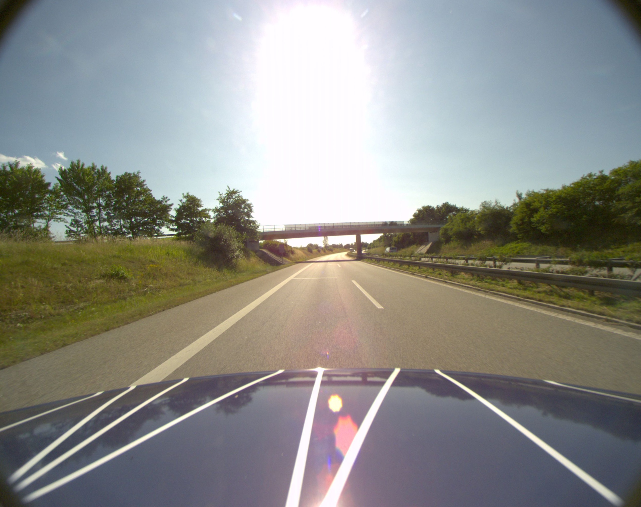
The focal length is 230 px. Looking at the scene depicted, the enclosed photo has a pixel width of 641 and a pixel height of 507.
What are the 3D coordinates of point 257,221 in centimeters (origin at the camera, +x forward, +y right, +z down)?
(3552, -1015, -549)

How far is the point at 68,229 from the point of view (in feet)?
92.6

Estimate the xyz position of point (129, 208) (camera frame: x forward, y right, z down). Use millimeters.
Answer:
(30721, -26266, -6447)

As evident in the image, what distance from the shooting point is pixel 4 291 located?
6.77 m

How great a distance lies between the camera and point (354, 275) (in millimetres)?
15472

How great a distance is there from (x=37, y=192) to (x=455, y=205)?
86315 millimetres

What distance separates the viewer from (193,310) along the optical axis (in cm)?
689

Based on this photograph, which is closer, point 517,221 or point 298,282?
point 298,282

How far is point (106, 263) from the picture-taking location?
11.5 metres

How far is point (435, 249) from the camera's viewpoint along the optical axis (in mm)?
49272

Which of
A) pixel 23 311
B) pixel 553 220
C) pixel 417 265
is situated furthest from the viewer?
pixel 553 220

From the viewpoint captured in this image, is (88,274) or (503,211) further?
(503,211)

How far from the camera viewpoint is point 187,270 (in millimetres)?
16107

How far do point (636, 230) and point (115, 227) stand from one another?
181 ft

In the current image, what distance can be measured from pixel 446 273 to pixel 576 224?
20.3m

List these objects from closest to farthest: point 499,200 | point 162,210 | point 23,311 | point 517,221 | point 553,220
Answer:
point 23,311
point 553,220
point 517,221
point 162,210
point 499,200

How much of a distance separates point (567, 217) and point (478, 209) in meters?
15.0

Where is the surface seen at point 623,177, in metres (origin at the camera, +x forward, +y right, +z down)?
(19.38, 25.94, -6.72)

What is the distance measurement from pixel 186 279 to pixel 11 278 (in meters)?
7.19

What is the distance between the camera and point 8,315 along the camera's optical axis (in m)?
6.42

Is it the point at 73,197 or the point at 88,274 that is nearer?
the point at 88,274

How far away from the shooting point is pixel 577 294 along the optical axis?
5380 mm

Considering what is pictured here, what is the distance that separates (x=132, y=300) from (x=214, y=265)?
11024 mm
